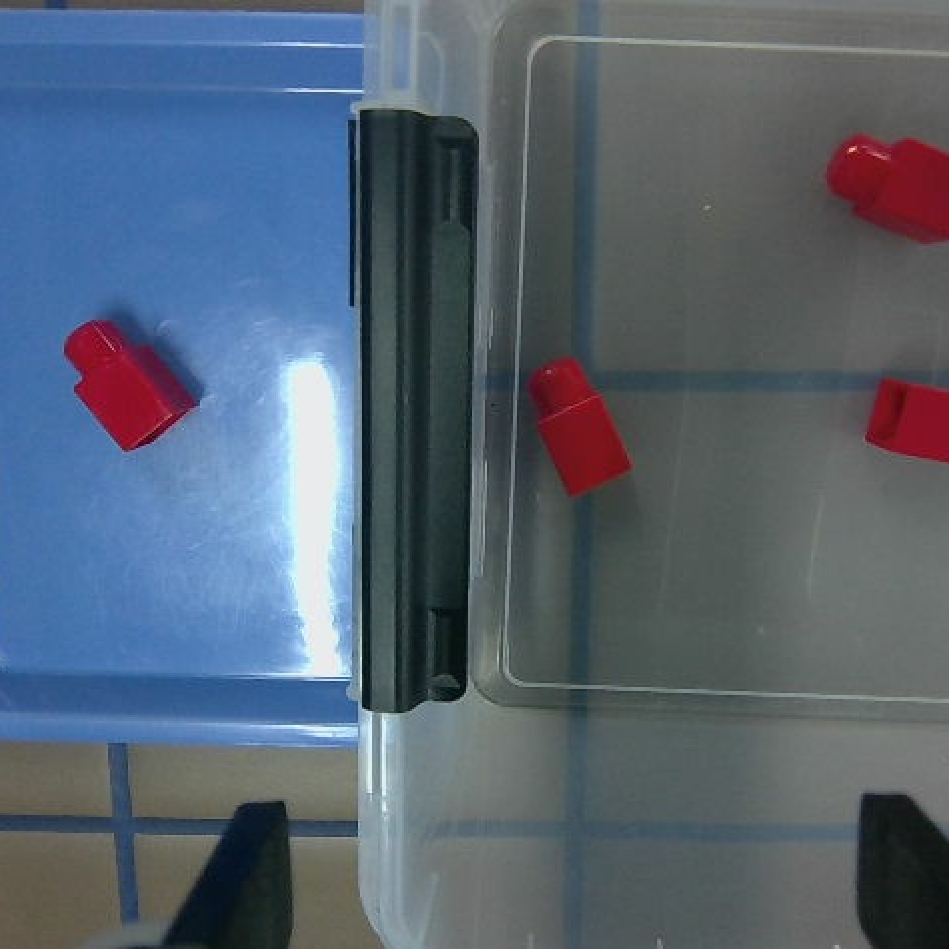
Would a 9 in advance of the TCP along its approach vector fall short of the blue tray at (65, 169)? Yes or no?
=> Yes
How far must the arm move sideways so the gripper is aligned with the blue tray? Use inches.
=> left 8.4
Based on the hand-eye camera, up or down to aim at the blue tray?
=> up
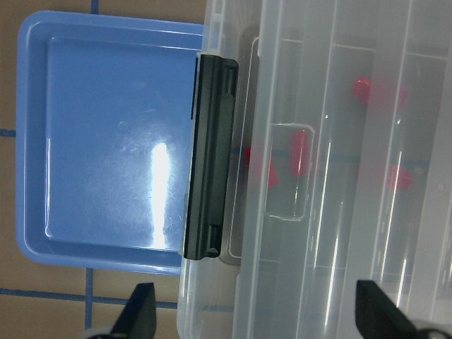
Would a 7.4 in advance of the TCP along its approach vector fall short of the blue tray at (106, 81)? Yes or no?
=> Yes
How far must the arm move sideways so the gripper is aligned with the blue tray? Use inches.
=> left 7.0
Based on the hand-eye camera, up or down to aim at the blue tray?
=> up
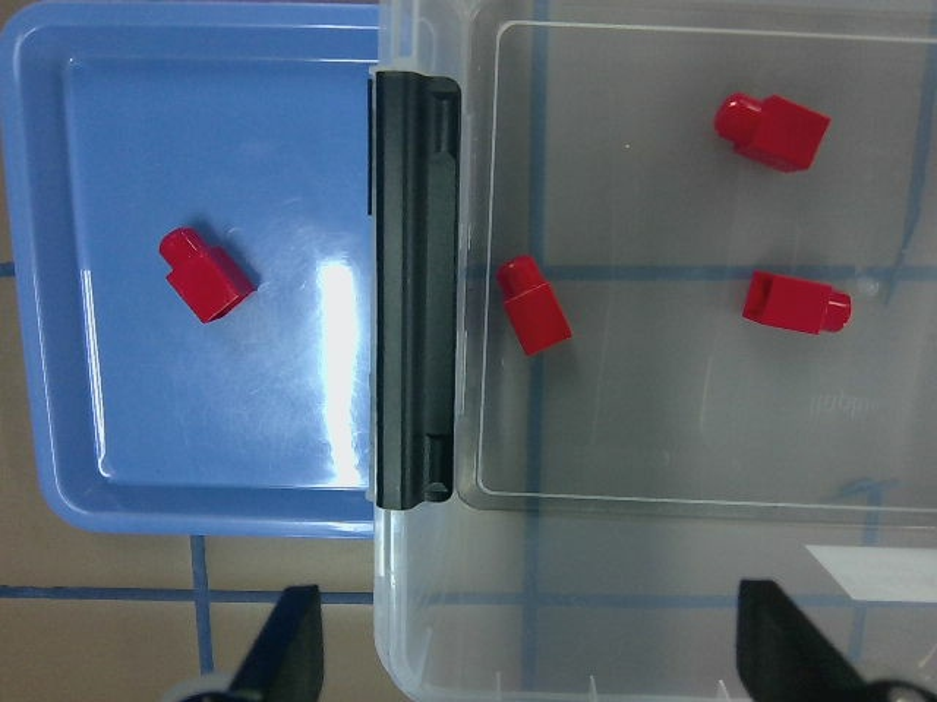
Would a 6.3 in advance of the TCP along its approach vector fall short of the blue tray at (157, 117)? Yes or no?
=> Yes
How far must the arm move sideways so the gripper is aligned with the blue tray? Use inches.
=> left 8.4
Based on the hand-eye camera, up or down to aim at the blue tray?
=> up
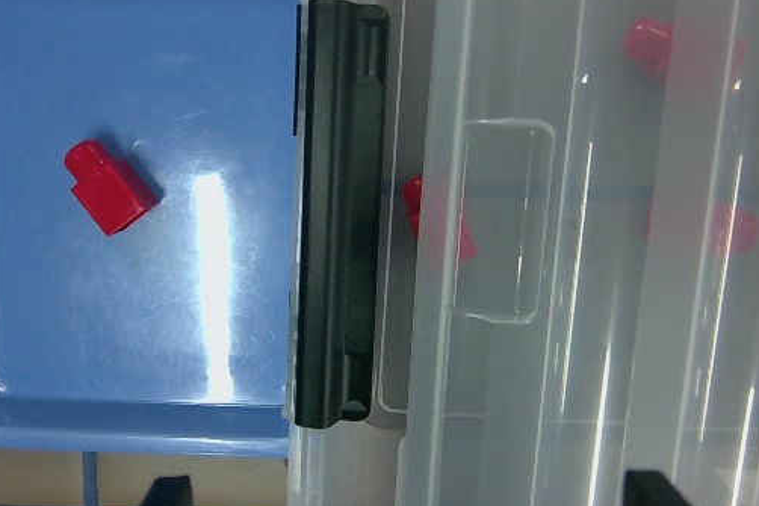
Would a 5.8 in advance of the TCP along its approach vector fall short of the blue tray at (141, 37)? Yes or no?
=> Yes
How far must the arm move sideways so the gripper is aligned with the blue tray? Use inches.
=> left 5.7
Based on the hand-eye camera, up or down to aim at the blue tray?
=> up
